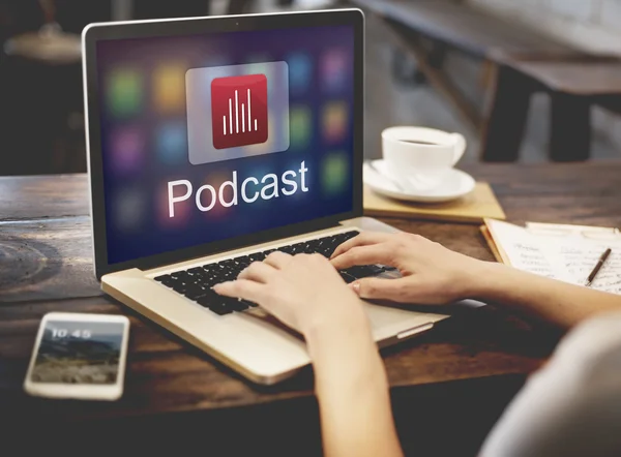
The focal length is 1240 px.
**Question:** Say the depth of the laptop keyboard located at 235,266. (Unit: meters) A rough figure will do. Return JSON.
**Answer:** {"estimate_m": 1.13}

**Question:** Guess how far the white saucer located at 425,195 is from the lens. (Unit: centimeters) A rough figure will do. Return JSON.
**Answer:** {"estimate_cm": 133}

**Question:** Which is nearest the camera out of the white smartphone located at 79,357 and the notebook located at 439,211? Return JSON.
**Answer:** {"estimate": "white smartphone"}

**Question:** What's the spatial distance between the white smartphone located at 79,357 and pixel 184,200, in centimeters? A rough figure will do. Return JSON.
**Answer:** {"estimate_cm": 22}

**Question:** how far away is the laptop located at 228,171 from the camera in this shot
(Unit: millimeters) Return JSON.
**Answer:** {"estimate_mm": 1166}

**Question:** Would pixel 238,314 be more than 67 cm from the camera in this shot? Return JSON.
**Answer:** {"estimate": true}

